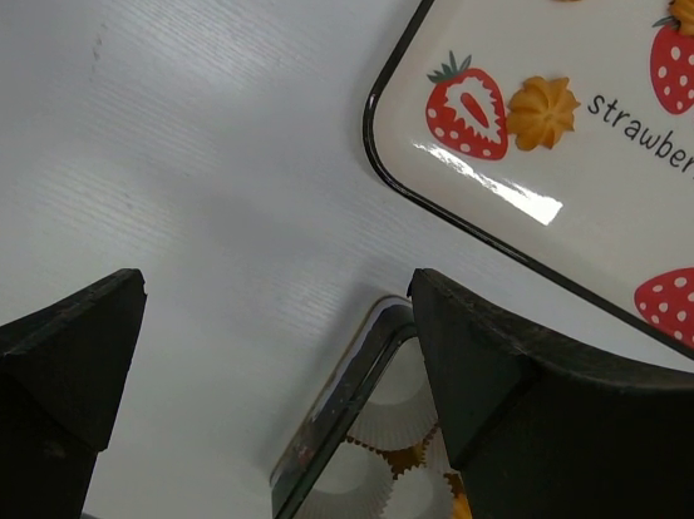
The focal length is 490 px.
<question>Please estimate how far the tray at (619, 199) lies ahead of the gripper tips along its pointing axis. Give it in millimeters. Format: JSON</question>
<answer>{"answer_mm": 123}</answer>
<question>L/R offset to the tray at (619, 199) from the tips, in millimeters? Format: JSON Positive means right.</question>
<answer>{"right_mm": 210}</answer>
